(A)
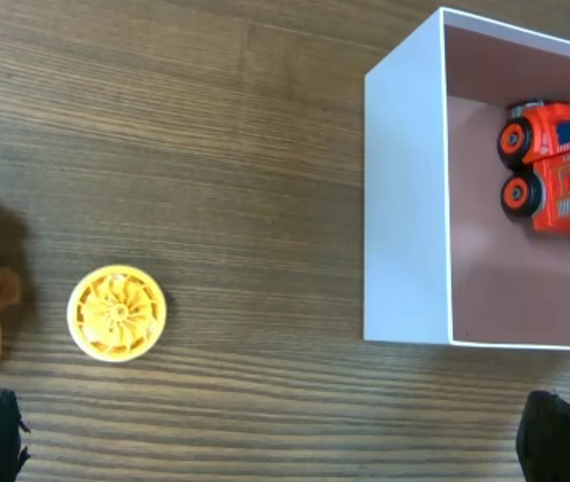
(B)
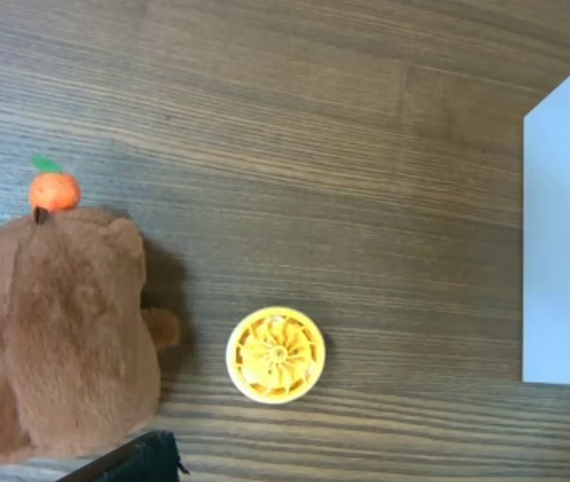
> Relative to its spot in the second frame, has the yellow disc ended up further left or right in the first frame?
left
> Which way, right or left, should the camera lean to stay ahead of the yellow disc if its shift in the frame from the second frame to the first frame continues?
left
